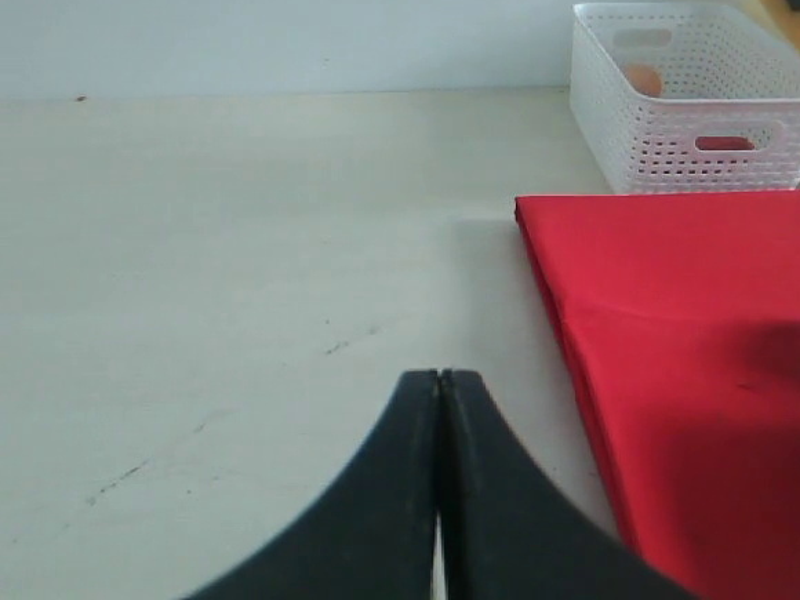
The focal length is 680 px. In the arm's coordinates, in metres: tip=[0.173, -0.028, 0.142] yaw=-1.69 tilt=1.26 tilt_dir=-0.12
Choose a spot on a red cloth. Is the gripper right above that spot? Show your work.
Red cloth: pixel (697, 306)
Where the gripper would land: below the picture
Error right in the picture ≈ 0.149 m
Error up in the picture ≈ 0.209 m
Picture right, in the arm's axes = (cos(yaw), sin(yaw)) = (cos(-1.69), sin(-1.69)) = (-0.119, -0.993)
Picture up, in the arm's axes = (-sin(yaw), cos(yaw)) = (0.993, -0.119)
Move = error right × picture right + error up × picture up = 0.149 × (-0.119, -0.993) + 0.209 × (0.993, -0.119) = (0.190, -0.173) m
New position = tip + move = (0.173, -0.028) + (0.190, -0.173) = (0.363, -0.201) m
Distance to move = √(0.190² + (-0.173)²) = 0.257 m
Lined up (within 0.02 m)? 0.257 ≥ 0.02, so no
